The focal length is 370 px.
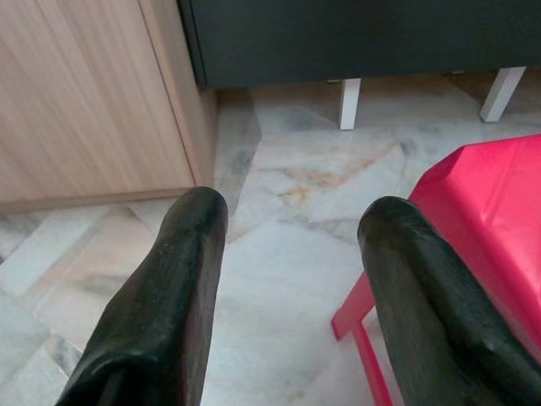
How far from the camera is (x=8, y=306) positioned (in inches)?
29.22

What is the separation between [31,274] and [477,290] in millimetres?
920

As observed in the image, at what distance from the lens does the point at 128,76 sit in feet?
1.921

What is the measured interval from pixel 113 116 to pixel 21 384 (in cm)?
50.2

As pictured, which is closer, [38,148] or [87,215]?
[38,148]

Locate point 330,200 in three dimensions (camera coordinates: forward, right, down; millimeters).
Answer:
(878, 143, -7)

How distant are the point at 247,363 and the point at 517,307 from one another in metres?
0.504

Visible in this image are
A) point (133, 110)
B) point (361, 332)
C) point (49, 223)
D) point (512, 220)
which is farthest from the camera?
point (49, 223)

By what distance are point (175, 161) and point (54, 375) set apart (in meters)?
0.447

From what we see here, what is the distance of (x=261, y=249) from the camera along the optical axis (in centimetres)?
79.8

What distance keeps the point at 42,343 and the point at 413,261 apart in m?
0.812

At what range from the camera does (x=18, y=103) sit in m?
0.613

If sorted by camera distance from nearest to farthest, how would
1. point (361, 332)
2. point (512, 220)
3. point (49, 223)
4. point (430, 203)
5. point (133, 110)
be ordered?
point (512, 220) → point (430, 203) → point (361, 332) → point (133, 110) → point (49, 223)

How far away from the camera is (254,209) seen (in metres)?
0.869

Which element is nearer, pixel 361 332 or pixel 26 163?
pixel 361 332

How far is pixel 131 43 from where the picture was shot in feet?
1.783

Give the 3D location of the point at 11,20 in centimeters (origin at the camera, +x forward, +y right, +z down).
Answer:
(50.9, -36.5, -25.7)

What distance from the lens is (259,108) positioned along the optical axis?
1119 millimetres

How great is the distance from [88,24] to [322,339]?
635 millimetres

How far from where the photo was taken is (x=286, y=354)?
655 mm

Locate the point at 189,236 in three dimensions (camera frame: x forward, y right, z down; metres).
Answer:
(0.074, -0.016, 0.007)

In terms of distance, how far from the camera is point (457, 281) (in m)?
0.064

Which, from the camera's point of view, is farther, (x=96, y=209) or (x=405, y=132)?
(x=405, y=132)
